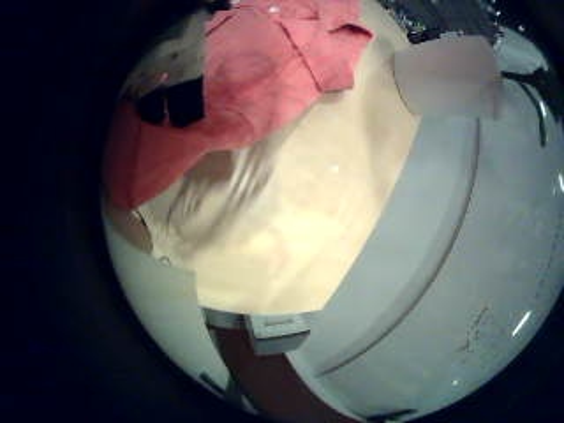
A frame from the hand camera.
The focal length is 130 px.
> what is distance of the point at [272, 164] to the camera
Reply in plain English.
That's 13.9 cm.
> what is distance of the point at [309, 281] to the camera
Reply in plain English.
That's 21.4 cm.
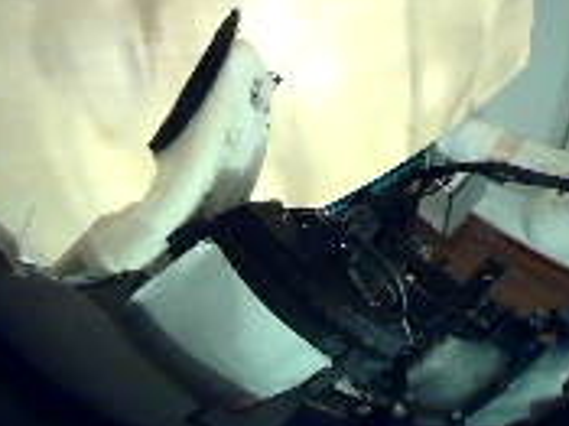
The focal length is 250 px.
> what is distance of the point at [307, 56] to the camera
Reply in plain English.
That's 19.2 cm.
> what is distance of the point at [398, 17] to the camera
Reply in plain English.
That's 18.9 cm.
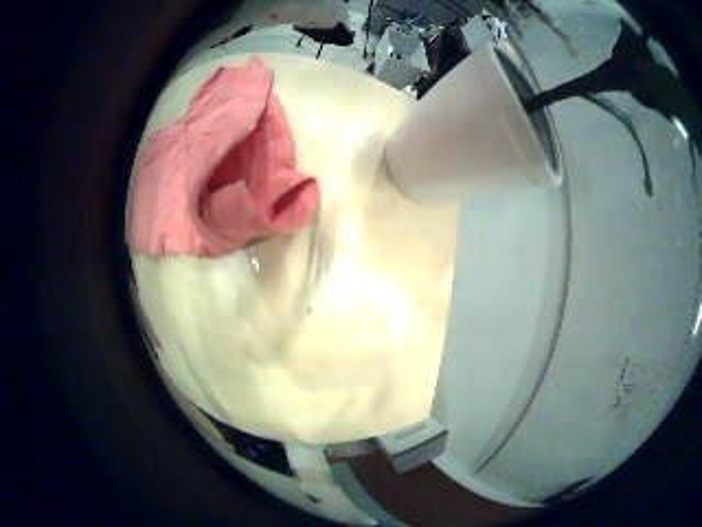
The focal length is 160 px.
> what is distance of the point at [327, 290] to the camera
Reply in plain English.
That's 20.2 cm.
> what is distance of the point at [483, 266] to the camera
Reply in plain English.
That's 75.9 cm.
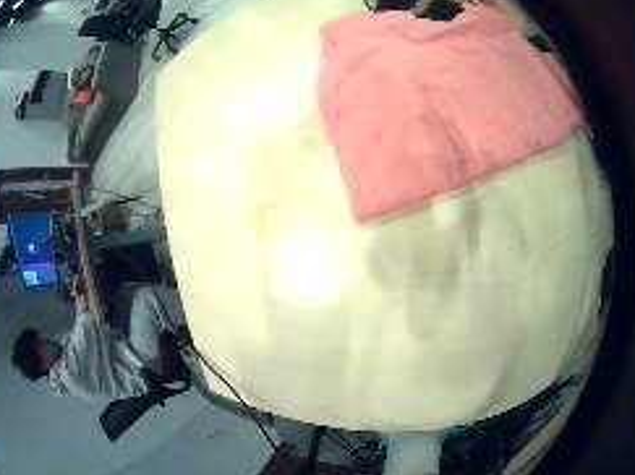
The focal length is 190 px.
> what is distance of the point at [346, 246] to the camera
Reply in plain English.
That's 21.6 cm.
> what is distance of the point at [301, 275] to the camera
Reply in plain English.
That's 23.3 cm.
